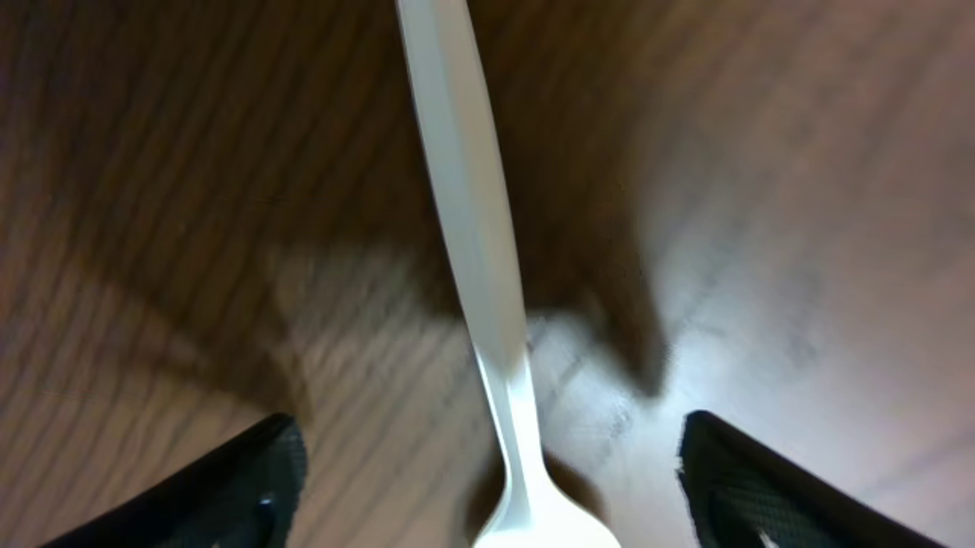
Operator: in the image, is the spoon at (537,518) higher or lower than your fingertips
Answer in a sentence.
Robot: The spoon at (537,518) is lower in the image.
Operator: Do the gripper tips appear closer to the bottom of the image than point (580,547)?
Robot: No.
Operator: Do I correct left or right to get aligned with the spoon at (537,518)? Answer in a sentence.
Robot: The spoon at (537,518) lies to the gripper's right.
